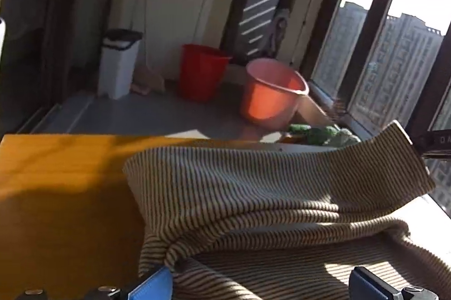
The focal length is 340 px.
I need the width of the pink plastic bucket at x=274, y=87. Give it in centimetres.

34.3 cm wide.

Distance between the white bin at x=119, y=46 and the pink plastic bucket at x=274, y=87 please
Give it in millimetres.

Just about 912 mm.

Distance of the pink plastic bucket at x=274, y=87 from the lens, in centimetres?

Its depth is about 188.5 cm.

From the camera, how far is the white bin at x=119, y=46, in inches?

Around 63.1 in.

